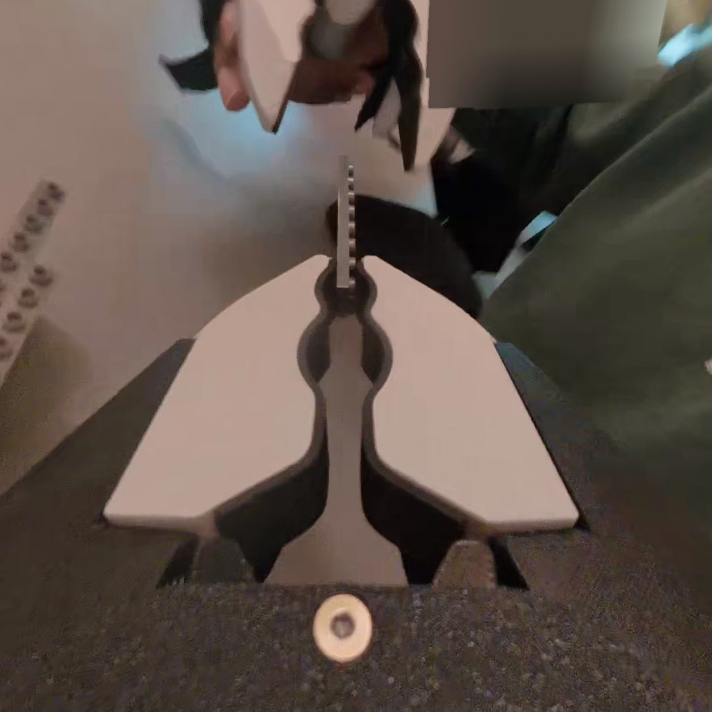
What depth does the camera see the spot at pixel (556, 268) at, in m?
0.338 metres
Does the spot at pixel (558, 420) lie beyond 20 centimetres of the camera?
nope
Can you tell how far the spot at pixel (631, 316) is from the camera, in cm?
27.1 centimetres
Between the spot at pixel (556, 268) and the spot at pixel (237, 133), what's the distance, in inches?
10.0 inches
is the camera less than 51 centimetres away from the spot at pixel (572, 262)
yep
